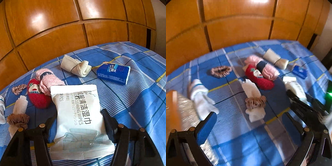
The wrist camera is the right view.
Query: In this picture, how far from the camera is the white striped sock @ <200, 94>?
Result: around 166 millimeters
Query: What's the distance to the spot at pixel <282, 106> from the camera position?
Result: around 203 millimeters
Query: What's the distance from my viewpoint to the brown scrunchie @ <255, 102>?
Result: around 171 millimeters
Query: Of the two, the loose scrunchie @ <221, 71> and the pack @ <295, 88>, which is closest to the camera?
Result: the pack
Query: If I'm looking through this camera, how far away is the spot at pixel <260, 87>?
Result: around 223 millimeters
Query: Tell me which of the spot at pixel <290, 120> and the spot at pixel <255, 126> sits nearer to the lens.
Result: the spot at pixel <290, 120>
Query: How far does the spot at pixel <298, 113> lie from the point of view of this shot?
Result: around 135 millimeters
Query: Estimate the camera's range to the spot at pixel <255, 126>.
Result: around 169 millimeters
